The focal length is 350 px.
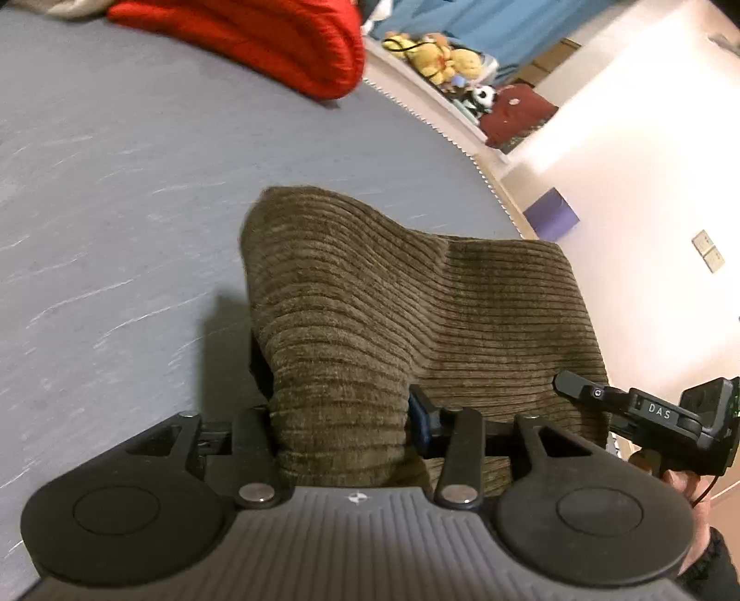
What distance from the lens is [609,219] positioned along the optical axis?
1.204m

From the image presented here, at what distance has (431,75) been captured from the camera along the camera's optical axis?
1207 millimetres

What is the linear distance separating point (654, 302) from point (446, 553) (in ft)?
4.786

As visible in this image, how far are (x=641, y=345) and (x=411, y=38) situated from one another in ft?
5.401

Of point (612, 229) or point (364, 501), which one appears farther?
point (612, 229)

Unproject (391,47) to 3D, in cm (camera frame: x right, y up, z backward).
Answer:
(11.1, 116.1, -120.2)

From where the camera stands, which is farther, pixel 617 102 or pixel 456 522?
pixel 617 102

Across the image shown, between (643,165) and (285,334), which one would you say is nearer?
(285,334)

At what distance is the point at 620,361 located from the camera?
1.061 m

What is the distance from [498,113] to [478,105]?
0.338 feet

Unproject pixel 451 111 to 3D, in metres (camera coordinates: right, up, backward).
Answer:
(0.350, 0.821, -1.227)

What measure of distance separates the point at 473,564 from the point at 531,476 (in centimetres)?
2.8

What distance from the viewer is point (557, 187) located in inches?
56.26

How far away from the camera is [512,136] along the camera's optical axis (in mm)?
1296

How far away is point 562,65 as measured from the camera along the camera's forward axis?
1.240 meters

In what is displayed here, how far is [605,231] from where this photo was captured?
1.214 m

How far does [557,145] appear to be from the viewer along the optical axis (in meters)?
1.370
